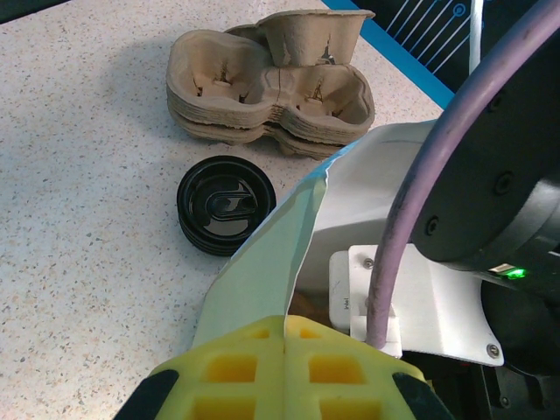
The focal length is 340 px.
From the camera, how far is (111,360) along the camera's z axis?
284mm

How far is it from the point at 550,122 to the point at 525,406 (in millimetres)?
145

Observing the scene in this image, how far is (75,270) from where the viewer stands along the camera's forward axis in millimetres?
301

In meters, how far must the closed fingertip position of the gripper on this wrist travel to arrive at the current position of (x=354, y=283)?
0.083

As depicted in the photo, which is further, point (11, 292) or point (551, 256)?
point (11, 292)

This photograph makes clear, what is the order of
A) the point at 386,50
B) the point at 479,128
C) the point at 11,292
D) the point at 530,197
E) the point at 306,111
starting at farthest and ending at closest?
the point at 386,50, the point at 306,111, the point at 11,292, the point at 479,128, the point at 530,197

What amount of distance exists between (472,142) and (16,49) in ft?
1.514

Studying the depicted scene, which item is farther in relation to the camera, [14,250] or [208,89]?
[208,89]

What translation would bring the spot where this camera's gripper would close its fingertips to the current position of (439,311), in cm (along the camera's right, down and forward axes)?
(6.9, 1.1, 5.5)

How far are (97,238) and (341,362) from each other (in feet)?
1.011

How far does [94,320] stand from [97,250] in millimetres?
63

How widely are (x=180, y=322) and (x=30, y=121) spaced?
0.831 feet

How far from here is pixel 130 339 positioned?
0.294 m

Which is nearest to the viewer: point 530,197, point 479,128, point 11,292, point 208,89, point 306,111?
point 530,197

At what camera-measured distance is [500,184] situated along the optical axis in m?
0.080

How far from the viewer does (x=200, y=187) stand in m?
0.319

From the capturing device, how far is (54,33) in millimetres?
387

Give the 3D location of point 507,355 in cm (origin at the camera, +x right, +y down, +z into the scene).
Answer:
(10.4, 6.7, 15.4)

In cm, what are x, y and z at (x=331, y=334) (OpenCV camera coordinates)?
(1.2, 2.9, 7.8)

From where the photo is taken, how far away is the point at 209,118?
31.8cm

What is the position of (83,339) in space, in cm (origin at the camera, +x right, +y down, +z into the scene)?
(-16.5, 11.0, 28.3)

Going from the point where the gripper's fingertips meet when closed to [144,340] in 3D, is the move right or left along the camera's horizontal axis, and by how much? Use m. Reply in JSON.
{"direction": "left", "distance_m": 0.120}

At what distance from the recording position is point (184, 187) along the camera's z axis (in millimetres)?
306

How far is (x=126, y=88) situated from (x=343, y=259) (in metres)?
0.340

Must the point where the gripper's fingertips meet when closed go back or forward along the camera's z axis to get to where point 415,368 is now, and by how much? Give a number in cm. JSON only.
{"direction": "back", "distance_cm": 2.9}

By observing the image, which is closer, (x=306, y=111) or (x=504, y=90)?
(x=504, y=90)

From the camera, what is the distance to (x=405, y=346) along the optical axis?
0.473 ft
